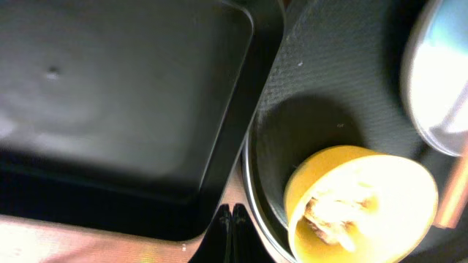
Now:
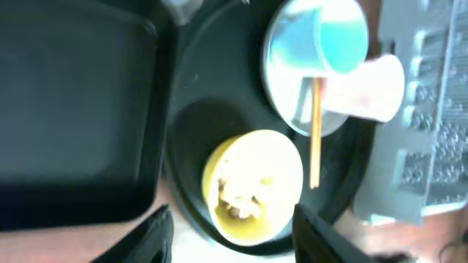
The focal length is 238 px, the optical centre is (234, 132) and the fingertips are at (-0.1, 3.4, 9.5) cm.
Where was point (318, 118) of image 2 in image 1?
out of view
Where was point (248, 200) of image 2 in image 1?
[340, 226]
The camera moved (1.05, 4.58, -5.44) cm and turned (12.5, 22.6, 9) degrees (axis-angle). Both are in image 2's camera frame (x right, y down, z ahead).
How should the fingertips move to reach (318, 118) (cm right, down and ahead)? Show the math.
Match in image 1: out of view, so can't triangulate
Depth ≈ 32.2 cm
Right of the camera = (x − centre x) × depth / focal length = (318 − 234) × 32.2 / 238 = 11.4 cm
Down from the camera = (y − centre y) × depth / focal length = (118 − 132) × 32.2 / 238 = -1.9 cm
From the fingertips = (right, down, depth) − fingertips = (11.4, -1.9, 32.2) − (-0.1, 3.4, 9.5) = (11.5, -5.3, 22.7) cm
If I closed now, would that point be between the fingertips? no
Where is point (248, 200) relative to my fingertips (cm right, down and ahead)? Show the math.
Match in image 1: (340, 226)
Lens distortion: small
With the camera's turn undone = (340, 226) rotated by (-12.5, -22.6, -9) degrees = (262, 268)
Shift in y = 268 − 200 = 68 px
Pixels from centre = 268 − 132 = 136 px
Depth = (focal length × move down − pixels from centre × move ahead) / shift = (238 × 4.58 − 136 × (-5.44)) / 68 = (1090.04 − (-739.84)) / 68 = 1829.88 / 68 = 26.9 cm
Right of the camera = (x − centre x) × depth / focal length = (248 − 234) × 26.9 / 238 = 1.6 cm
Down from the camera = (y − centre y) × depth / focal length = (200 − 132) × 26.9 / 238 = 7.7 cm
From the fingertips = (right, down, depth) − fingertips = (1.6, 7.7, 26.9) − (-0.1, 3.4, 9.5) = (1.7, 4.3, 17.4) cm
If I closed now, would that point be between the fingertips? no
